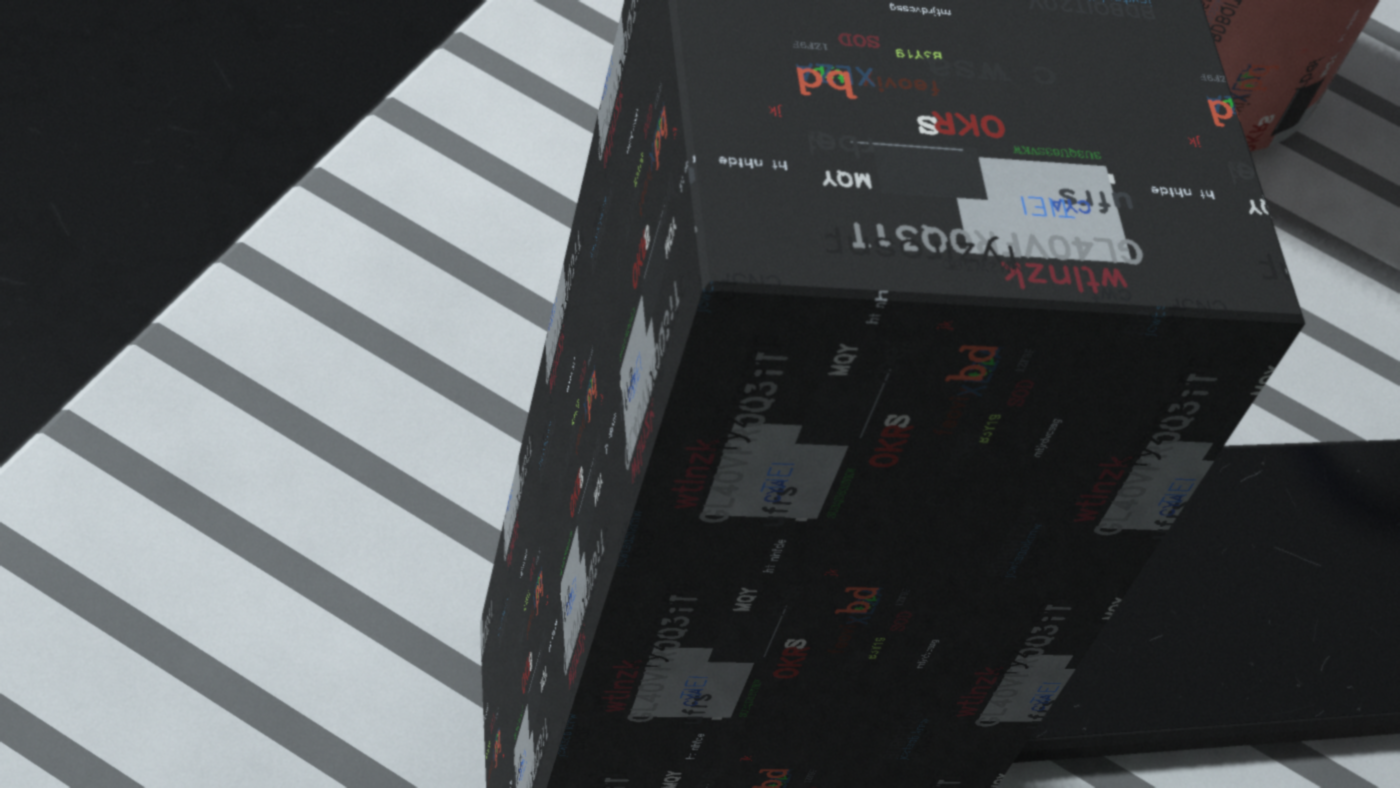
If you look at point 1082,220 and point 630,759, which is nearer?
point 1082,220

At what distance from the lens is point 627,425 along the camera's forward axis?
294mm

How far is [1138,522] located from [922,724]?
60 millimetres

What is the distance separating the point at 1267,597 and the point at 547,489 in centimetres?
19.2

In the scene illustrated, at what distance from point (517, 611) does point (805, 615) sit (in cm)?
9.2

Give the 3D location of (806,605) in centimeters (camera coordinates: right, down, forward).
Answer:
(1.5, 3.0, 31.0)

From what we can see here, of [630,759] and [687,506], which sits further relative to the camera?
[630,759]

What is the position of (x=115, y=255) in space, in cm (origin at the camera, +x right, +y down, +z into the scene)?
(-44.4, -10.5, 167.0)

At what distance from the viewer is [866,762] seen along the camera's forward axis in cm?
35.2

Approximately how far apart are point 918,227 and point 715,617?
7.4 cm

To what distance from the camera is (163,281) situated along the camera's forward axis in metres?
1.664

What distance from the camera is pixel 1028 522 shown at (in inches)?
11.73

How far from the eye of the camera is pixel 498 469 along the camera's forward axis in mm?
470

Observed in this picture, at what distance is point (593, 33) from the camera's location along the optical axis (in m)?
0.556

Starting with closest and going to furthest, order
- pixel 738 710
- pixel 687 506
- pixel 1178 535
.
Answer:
1. pixel 687 506
2. pixel 738 710
3. pixel 1178 535

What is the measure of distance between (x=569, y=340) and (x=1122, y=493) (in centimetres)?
9.5

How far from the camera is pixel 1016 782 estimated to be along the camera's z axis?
0.449 m

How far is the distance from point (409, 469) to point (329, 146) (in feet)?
4.434

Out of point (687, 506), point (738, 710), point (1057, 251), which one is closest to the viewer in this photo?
point (1057, 251)

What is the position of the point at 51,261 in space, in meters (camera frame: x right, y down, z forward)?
(-0.488, -0.100, 1.654)

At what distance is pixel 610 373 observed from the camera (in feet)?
1.011

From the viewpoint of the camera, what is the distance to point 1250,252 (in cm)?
27.1
